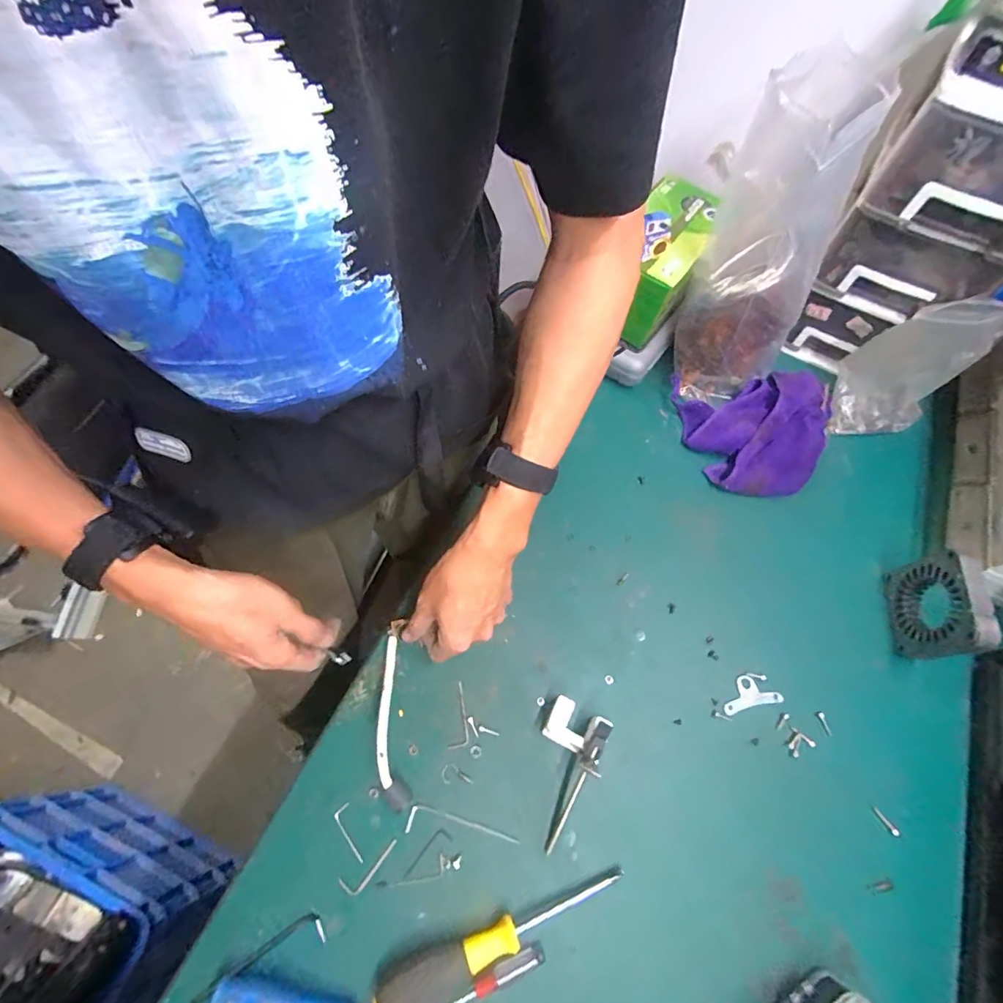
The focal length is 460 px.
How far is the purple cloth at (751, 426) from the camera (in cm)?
56.6
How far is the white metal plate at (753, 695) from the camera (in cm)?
46.2
